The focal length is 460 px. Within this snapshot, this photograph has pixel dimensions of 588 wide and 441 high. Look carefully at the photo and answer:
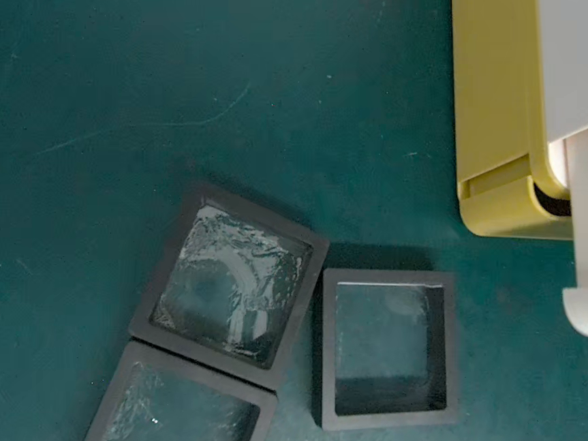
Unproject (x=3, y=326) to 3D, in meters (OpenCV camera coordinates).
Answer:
(-0.121, 0.042, 0.204)

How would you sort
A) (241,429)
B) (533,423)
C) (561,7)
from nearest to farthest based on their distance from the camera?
(561,7)
(241,429)
(533,423)

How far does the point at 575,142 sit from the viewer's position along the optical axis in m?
0.168

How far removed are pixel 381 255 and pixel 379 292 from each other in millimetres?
18

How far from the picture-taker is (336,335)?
22.5 centimetres

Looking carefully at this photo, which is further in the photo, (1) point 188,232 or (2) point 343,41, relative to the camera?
(2) point 343,41

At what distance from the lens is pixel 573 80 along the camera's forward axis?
16.6cm

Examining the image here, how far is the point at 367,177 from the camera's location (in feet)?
0.786

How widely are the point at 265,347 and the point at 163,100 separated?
0.120 m

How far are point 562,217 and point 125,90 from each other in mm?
204

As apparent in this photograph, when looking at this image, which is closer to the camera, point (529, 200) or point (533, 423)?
point (529, 200)

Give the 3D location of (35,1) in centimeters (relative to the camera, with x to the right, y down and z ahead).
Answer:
(-11.8, -9.5, 22.3)

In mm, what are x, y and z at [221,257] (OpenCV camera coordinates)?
(-33, 16, 218)

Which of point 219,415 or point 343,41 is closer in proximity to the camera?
point 219,415

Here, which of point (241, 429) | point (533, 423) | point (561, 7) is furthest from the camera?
point (533, 423)

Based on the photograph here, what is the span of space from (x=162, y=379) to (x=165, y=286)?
0.038 m

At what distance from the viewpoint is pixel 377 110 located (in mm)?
245

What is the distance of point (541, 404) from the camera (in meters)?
0.241

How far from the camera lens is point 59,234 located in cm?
21.2

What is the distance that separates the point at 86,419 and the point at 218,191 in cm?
10.7

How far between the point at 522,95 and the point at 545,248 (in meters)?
0.100

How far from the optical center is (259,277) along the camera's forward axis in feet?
0.720

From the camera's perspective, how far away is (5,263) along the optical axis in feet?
0.679
